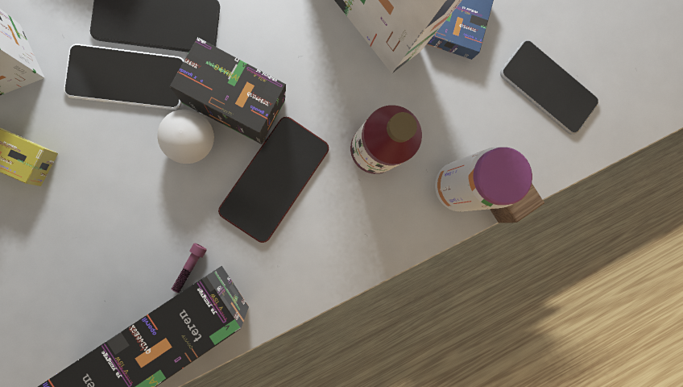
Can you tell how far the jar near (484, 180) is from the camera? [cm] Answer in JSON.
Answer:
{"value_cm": 54.1}
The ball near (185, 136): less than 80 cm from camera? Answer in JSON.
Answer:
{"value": true}
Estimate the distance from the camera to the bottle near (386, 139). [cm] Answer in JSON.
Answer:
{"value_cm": 54.7}
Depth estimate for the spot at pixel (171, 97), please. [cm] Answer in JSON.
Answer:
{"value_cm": 64.0}
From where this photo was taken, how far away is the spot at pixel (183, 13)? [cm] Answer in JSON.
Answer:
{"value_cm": 64.9}
